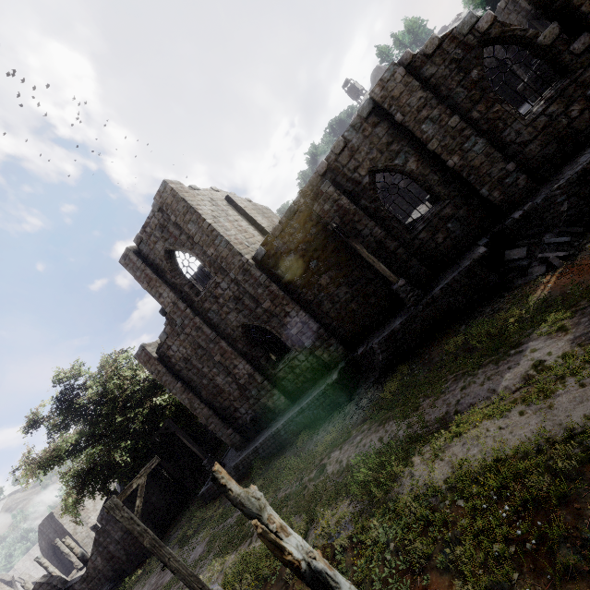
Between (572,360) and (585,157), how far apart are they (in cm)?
761

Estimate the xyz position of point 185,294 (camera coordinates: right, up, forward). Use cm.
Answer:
(-632, 6, 1692)

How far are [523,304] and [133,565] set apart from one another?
95.7ft

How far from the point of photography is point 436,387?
894 cm

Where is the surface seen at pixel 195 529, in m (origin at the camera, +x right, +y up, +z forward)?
(-5.59, -13.08, 16.45)

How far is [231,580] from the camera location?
962 centimetres

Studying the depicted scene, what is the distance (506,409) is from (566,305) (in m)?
3.30

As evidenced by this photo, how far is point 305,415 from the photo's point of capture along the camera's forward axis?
47.6 ft

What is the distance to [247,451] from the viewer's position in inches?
648

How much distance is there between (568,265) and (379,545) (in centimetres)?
902

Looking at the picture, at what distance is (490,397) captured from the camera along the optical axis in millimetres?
7070

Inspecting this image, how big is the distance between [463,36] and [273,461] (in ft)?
63.8

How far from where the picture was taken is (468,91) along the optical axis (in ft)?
35.4

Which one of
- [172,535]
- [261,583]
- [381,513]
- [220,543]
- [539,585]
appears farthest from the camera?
[172,535]

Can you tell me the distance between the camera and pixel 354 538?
707 cm

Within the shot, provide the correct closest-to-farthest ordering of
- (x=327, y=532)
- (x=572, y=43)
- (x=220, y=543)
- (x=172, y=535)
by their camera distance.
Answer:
(x=327, y=532) → (x=572, y=43) → (x=220, y=543) → (x=172, y=535)

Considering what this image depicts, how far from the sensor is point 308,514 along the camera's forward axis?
8729 millimetres

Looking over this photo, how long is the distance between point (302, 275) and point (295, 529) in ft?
32.4

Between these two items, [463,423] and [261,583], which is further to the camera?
[261,583]

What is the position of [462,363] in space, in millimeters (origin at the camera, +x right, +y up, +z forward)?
(5030, -2057, 8927)

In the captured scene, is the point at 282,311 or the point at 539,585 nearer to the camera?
the point at 539,585

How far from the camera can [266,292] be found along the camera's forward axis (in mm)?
15058

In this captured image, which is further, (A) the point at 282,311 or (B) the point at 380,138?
(A) the point at 282,311
